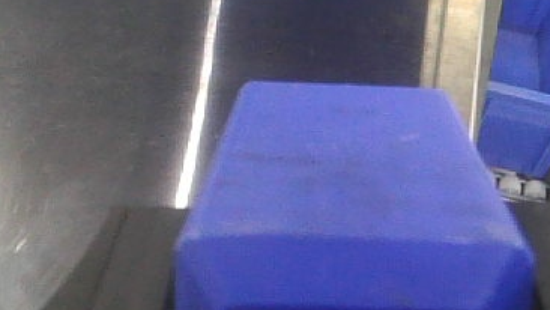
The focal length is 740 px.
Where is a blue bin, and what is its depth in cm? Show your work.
Location: (352, 250)
Endpoints: (176, 260), (532, 260)
Apparent span = 532 - 176 = 356 px
Real span ~ 3.9 cm
Distance = focal length * real span / apparent span = 740 * 3.9 / 356 = 8.1 cm
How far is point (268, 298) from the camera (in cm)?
7.8
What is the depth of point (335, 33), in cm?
45.4
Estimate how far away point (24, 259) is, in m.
0.340
